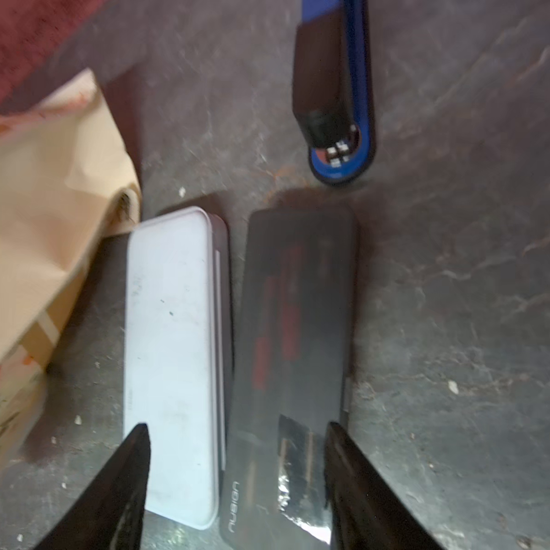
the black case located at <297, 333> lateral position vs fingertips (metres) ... right: 0.04
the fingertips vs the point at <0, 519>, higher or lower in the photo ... higher
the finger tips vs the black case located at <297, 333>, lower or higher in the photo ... lower
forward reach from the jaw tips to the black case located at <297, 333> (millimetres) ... 86
